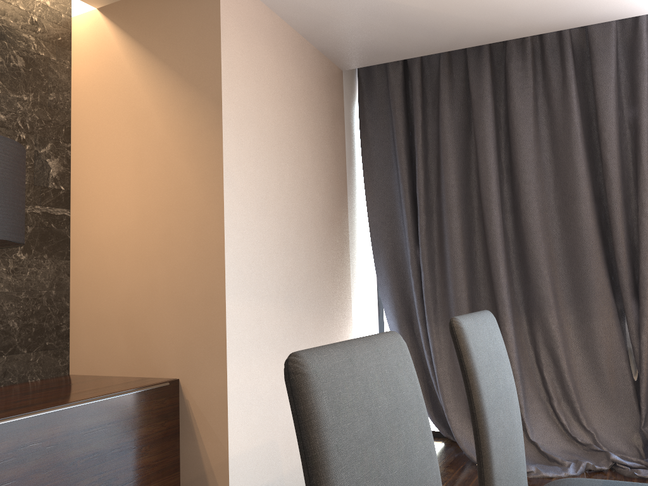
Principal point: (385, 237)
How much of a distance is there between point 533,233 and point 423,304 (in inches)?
33.5

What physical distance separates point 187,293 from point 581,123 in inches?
98.5

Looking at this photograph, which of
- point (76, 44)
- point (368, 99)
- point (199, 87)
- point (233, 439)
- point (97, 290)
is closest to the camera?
point (233, 439)

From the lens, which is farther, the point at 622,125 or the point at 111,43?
the point at 622,125

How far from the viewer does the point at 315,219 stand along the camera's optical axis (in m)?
3.19

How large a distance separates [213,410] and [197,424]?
11 centimetres

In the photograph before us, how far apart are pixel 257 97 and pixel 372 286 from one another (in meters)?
1.71

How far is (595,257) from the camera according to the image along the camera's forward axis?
337 cm

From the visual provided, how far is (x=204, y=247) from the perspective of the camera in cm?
241

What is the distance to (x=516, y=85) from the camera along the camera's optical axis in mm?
3551

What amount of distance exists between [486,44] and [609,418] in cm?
244

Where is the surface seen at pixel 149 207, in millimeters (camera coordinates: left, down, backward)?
(1086, -136, -2561)

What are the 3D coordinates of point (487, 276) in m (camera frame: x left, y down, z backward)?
(-0.66, 0.25, -3.56)

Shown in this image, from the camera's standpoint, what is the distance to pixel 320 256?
3.22 meters

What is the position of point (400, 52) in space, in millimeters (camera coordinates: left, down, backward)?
(-99, -1157, -3475)

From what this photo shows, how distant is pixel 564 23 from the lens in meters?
3.18

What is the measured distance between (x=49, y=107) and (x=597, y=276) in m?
3.11

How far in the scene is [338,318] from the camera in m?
3.39

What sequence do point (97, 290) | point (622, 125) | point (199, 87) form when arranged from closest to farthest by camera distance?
1. point (199, 87)
2. point (97, 290)
3. point (622, 125)

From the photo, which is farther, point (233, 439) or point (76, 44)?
point (76, 44)

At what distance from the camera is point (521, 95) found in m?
3.54

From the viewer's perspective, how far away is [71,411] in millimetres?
1959

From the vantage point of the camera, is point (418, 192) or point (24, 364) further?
point (418, 192)
